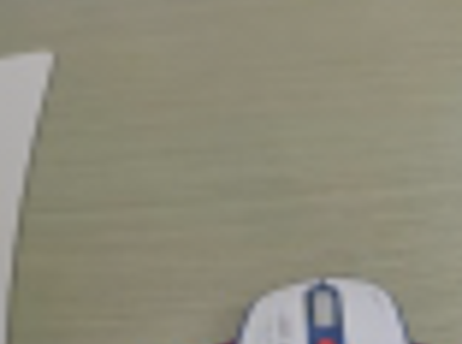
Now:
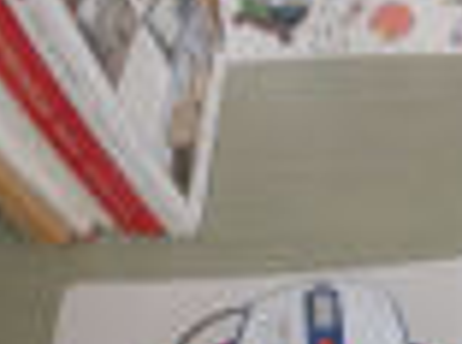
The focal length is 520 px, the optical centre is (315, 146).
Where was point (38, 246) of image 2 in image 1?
out of view
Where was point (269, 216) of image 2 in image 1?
out of view
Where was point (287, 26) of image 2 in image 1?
out of view
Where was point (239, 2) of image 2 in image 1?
out of view
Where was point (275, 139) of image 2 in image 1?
out of view
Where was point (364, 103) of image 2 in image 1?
out of view
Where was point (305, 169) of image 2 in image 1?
out of view
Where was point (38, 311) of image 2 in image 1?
out of view
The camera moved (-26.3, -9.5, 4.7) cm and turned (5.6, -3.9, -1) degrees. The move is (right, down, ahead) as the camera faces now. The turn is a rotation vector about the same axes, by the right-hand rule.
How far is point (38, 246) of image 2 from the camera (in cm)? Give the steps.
In image 1: out of view, so can't triangulate
Depth by eye ~ 28.4 cm
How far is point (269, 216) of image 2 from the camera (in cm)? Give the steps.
In image 1: out of view, so can't triangulate
Depth by eye ~ 29.9 cm
